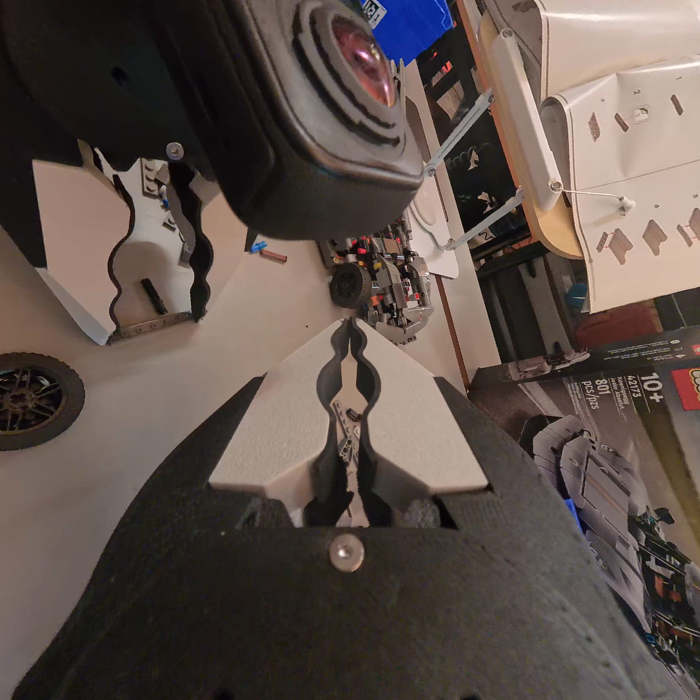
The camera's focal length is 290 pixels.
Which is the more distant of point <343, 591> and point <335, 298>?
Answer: point <335, 298>
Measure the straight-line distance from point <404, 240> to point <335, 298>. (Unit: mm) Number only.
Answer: 128
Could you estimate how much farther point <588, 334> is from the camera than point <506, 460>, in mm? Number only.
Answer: 1012
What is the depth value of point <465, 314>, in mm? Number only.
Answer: 510
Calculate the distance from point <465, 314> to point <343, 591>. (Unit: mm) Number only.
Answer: 517
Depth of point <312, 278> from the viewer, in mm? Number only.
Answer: 285
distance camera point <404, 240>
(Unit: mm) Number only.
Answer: 349
